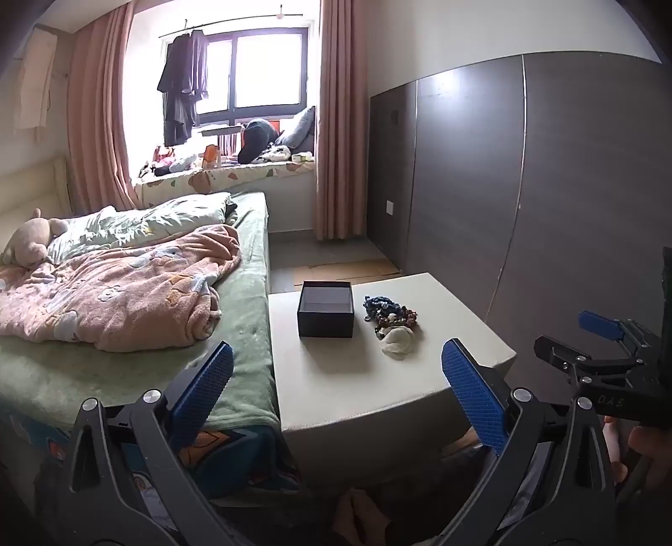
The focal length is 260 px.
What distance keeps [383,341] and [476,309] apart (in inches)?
28.30

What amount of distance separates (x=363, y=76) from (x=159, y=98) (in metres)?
2.204

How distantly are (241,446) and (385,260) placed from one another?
165.7cm

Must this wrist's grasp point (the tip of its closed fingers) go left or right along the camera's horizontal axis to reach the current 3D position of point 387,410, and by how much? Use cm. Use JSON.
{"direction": "right", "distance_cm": 7.6}

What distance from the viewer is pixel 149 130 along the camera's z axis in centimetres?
186.7

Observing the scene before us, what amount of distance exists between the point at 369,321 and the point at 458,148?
2.970ft

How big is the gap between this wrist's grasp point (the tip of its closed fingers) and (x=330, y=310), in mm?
356

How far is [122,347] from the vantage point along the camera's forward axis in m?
0.370

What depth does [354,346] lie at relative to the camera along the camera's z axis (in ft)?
1.544

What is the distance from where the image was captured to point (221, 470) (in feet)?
0.892

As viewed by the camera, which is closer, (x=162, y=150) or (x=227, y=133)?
(x=227, y=133)

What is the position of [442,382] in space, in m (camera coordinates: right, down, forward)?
(0.176, 0.189, 0.375)

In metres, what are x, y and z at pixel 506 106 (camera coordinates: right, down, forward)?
(0.611, -0.585, 0.636)

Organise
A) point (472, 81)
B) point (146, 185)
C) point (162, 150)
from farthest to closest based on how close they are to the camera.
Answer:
point (162, 150) > point (146, 185) > point (472, 81)

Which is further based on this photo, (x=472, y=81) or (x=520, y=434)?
(x=472, y=81)

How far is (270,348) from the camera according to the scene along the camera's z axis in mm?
478

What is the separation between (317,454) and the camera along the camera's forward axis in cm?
35.7

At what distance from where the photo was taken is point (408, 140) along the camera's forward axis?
53.30 inches

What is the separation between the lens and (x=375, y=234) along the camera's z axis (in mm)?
2070

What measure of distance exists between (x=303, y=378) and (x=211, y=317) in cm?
25.9

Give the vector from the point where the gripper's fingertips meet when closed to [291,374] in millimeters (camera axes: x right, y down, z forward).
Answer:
(-74, 142, 272)

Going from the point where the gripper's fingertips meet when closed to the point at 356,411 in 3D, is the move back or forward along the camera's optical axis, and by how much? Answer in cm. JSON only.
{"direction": "forward", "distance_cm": 20.7}

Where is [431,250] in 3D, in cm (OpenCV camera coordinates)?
(50.5, -10.1, 130.5)

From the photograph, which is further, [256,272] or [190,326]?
[256,272]

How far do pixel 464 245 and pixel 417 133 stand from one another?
2.296ft

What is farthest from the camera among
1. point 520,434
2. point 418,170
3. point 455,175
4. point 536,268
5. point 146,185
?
point 146,185

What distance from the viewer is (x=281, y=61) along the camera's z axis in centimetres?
218.8
